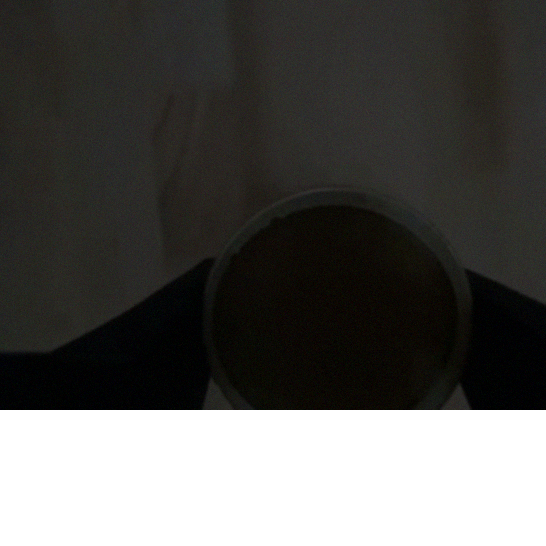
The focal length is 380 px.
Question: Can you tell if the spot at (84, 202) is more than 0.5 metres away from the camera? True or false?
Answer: false

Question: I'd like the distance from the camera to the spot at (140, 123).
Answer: 0.201 metres

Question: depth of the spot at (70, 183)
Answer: 0.203 metres

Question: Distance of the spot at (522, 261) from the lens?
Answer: 0.193 metres

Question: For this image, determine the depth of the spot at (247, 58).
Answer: 0.198 metres

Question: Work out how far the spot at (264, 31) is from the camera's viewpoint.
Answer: 0.197 metres

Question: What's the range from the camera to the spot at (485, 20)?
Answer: 0.191 metres

